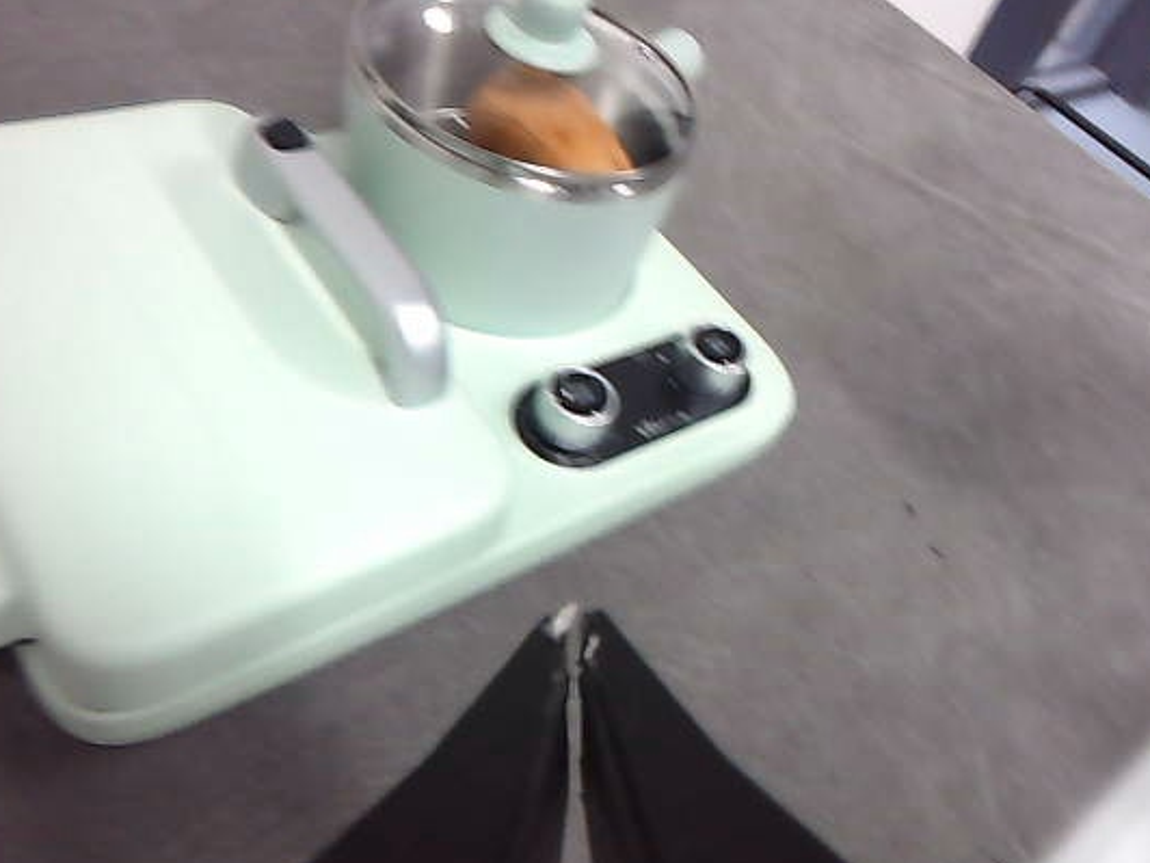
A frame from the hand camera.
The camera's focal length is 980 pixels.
Prompt: Does the knob at pixel column 573, row 403 measure wider than 0.074 m across? Yes or no?
Response: no

Prompt: Depth to the knob at pixel column 573, row 403, please. Use a full sentence.
Response: Looking through the camera, the knob at pixel column 573, row 403 is about 0.412 m away.

